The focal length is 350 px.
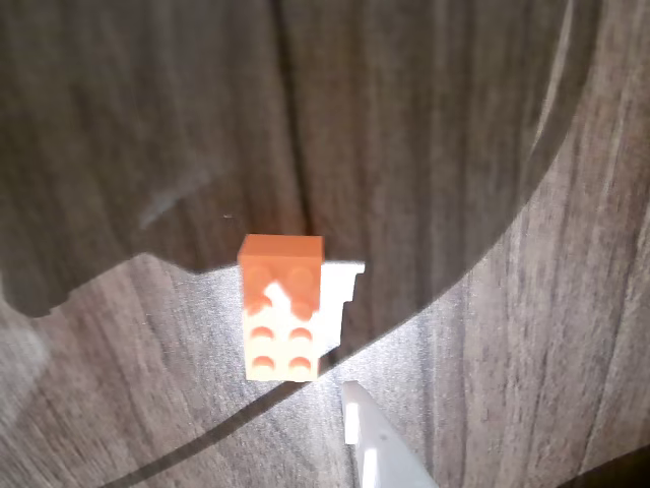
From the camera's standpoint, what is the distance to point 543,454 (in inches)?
4.17

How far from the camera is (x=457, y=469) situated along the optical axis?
11.0cm

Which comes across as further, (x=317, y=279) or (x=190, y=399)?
(x=190, y=399)

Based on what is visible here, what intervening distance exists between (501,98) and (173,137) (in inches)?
2.33

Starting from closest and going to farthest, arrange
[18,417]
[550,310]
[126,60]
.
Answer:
[126,60], [550,310], [18,417]

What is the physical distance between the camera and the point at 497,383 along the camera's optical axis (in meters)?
0.093

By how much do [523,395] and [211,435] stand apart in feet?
0.289

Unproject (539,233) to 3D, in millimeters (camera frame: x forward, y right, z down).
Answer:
(73, 50, -7)

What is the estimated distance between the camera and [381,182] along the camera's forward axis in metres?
0.069

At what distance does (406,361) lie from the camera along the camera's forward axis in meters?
0.090

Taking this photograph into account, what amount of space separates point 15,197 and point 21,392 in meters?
0.060

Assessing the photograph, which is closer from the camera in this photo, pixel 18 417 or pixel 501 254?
pixel 501 254

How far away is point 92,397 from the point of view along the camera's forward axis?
0.323 feet

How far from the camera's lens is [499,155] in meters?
0.066

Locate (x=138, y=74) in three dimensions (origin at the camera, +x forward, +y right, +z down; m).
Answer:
(0.061, -0.027, -0.033)

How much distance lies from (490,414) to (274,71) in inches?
3.99

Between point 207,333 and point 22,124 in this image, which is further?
point 207,333

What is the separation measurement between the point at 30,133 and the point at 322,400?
9.0 centimetres

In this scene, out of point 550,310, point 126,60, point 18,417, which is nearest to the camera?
point 126,60

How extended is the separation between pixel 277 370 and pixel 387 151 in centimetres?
5.1

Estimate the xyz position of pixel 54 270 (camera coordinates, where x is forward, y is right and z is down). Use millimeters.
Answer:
(80, -55, 1)

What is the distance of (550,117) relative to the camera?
6.3cm

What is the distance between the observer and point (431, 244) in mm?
75
